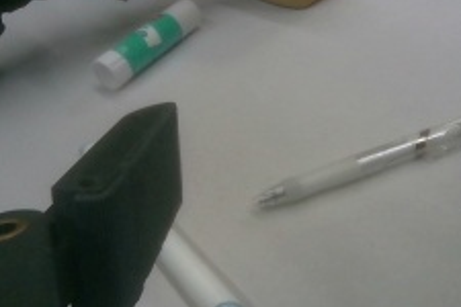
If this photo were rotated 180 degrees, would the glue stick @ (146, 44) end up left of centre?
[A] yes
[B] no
B
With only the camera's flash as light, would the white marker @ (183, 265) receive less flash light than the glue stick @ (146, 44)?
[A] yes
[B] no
B
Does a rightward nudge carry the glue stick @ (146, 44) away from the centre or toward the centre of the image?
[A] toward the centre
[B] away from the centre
A
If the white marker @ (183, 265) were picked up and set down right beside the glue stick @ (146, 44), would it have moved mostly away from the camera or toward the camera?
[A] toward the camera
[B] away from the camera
B
